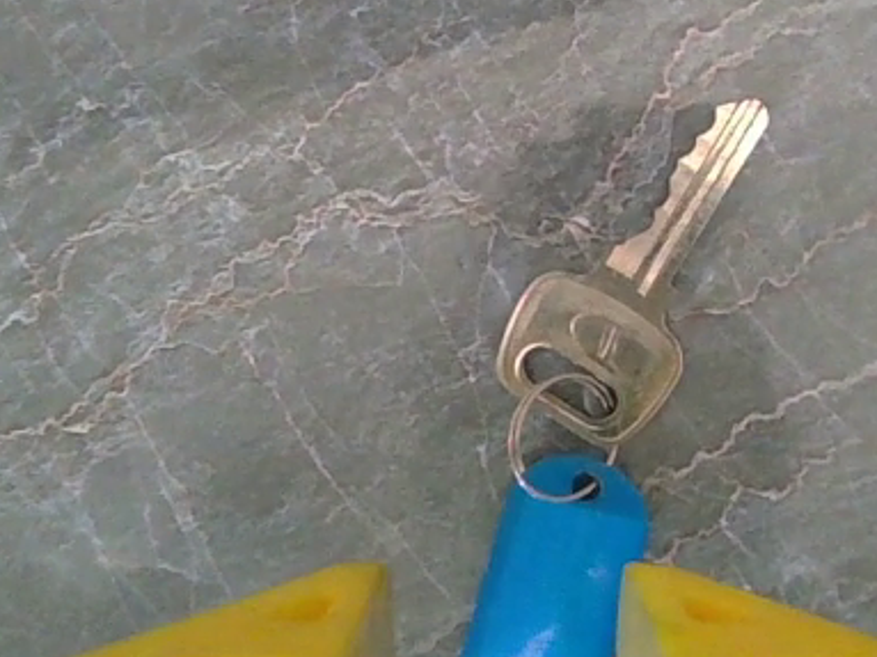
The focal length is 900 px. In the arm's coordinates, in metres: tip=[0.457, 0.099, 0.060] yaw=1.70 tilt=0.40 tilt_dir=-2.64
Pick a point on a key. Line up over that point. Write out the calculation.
Key: pixel (601, 321)
Spot straight below the gripper: (546, 490)
Offset right in the image ≈ 0.007 m
Offset up in the image ≈ 0.024 m
Image right, in the arm's axes = (cos(yaw), sin(yaw)) = (cos(1.70), sin(1.70)) = (-0.129, 0.992)
Image up, in the arm's axes = (-sin(yaw), cos(yaw)) = (-0.992, -0.129)
Move = offset right × image right + offset up × image up = 0.007 × (-0.129, 0.992) + 0.024 × (-0.992, -0.129) = (-0.025, 0.004) m
New position = tip + move = (0.457, 0.099) + (-0.025, 0.004) = (0.432, 0.103) m
Length of the move = √((-0.025)² + 0.004²) = 0.025 m
Lined up before the move (within 0.02 m)? 0.025 ≥ 0.02, so no
